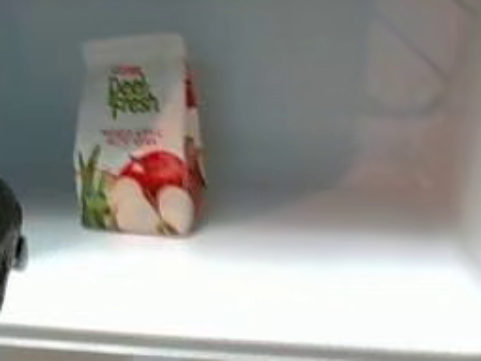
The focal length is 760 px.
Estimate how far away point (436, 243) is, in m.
0.454
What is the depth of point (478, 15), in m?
0.423
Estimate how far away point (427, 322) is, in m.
0.384
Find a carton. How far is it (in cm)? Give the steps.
Location: (136, 134)
Endpoints: (139, 34), (139, 234)
Size in pixels = 234 - 34 = 200 px
Real size ≈ 12.0 cm
Depth = focal length * real size / size in pixels = 760 * 12.0 / 200 = 45.6 cm
